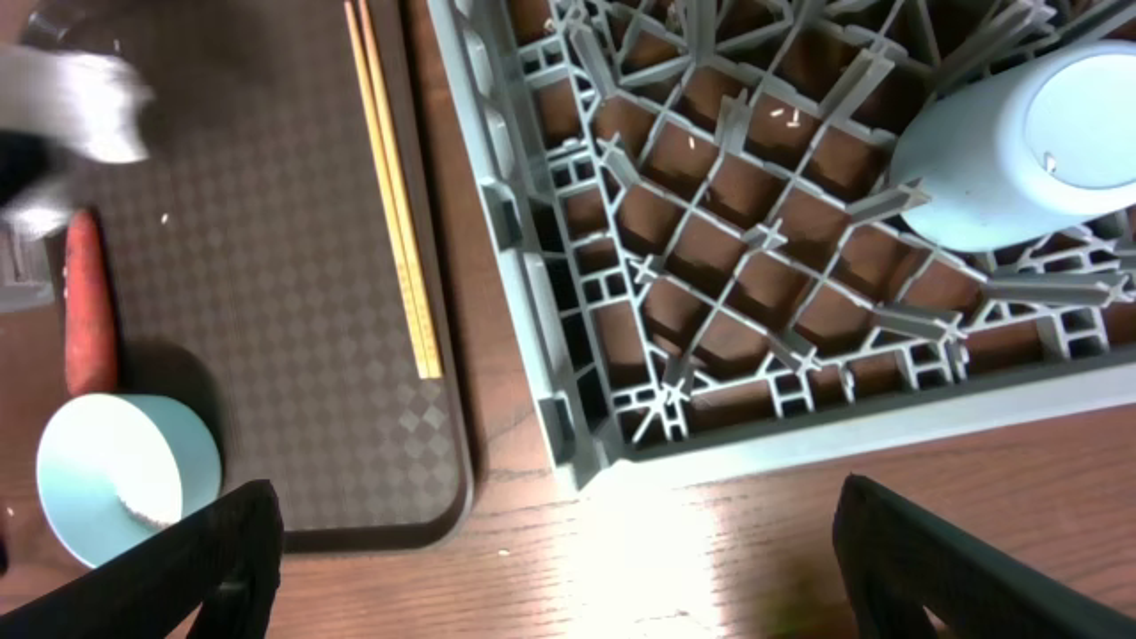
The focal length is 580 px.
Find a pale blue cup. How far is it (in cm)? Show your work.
Pixel: (128, 446)
Opposite edges: (43, 507), (198, 419)
Apparent span = sqrt((198 - 43)^2 + (507 - 419)^2) = 178 px
Actual span ≈ 11.7 cm
Distance = focal length * actual span / apparent span = 580 * 11.7 / 178 = 38.1 cm
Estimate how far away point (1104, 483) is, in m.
0.286
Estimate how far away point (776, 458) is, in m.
0.294
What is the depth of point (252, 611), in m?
0.085
